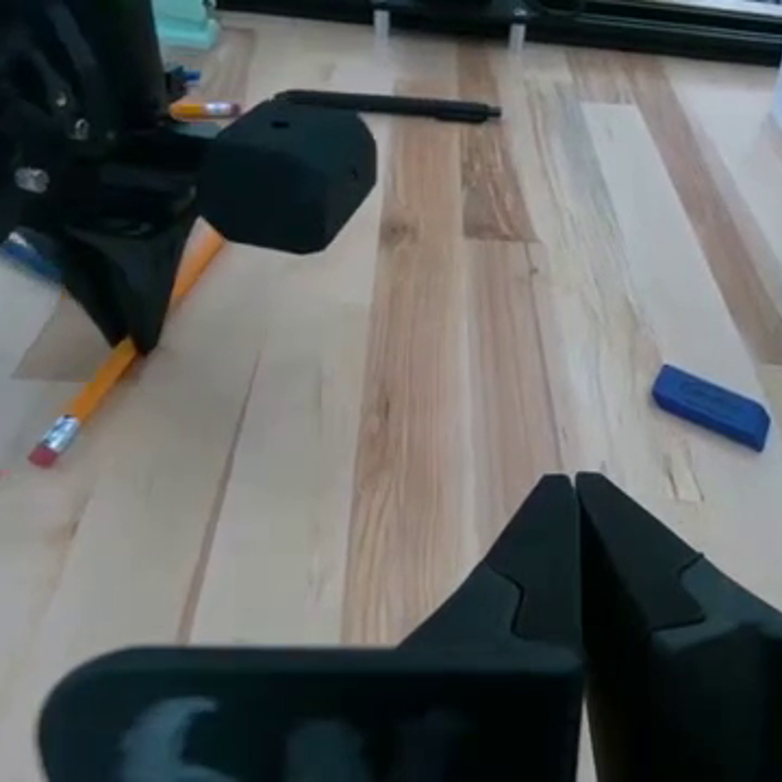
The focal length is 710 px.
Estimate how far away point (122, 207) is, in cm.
24.0
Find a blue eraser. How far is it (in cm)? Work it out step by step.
Position in the image: (687, 394)
Endpoints: (657, 383), (768, 431)
Size in the image = √((768 - 657)² + (431 - 383)²) = 121 px
Physical size ≈ 5.0 cm
Depth = focal length · physical size / size in the image = 710 · 5.0 / 121 = 29.3 cm
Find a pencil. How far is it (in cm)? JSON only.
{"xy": [79, 411], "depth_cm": 26.1}
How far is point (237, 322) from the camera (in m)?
0.308
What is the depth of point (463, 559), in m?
0.241
